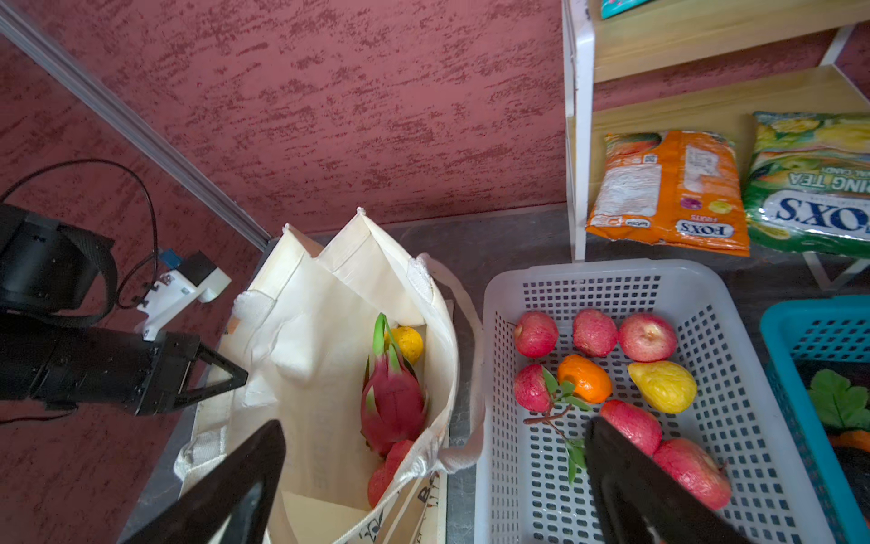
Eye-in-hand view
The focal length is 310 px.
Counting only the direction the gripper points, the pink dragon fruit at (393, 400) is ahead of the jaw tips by 22 cm.
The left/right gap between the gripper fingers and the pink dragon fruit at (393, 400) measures 4 cm to the left.
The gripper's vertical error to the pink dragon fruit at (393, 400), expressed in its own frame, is 24 cm down.
